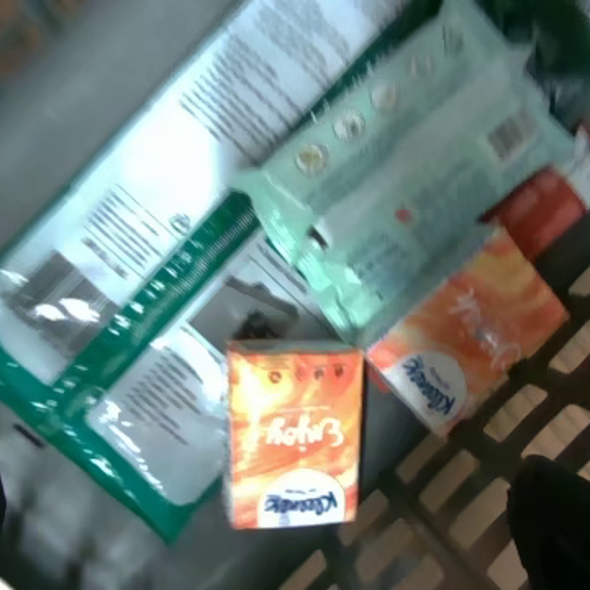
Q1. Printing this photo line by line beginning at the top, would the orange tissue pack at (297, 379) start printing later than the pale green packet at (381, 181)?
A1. yes

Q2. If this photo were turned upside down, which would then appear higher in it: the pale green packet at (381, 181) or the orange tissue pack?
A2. the orange tissue pack

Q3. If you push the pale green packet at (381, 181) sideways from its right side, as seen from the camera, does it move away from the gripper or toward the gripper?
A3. toward the gripper

